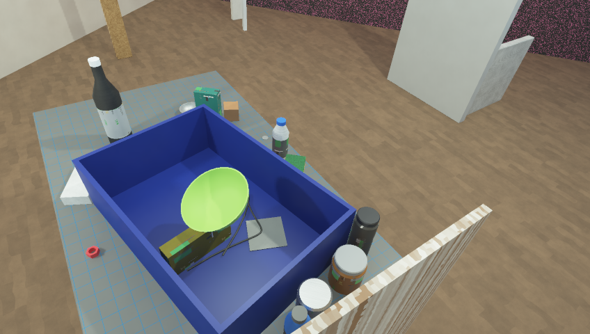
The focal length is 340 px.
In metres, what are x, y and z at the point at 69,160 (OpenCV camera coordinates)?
(-0.726, -0.021, 1.101)

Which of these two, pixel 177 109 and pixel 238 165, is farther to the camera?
pixel 177 109

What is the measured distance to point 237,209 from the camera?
842 mm

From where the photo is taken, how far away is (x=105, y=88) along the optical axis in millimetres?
1027

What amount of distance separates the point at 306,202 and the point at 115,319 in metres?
0.52

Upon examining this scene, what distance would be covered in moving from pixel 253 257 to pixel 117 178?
0.46 meters

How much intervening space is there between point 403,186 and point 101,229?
1.61 metres

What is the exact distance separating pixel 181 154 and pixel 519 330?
1.54 metres

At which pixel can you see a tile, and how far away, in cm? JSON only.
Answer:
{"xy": [268, 234], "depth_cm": 93.4}

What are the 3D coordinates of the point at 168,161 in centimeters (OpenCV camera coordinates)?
(-40.3, -1.7, 108.5)

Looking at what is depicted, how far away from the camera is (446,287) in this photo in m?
1.57

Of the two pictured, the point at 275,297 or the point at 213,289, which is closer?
the point at 275,297

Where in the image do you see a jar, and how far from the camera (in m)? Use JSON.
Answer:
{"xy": [364, 228], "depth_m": 0.809}

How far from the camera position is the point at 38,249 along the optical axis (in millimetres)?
1570

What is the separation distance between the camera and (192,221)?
0.82m

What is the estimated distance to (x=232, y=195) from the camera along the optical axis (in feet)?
2.86

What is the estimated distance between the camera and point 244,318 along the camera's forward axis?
0.63 m

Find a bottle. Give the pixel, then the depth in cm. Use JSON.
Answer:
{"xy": [280, 138], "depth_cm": 109.4}

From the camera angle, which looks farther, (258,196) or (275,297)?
(258,196)

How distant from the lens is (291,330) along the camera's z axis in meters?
0.65
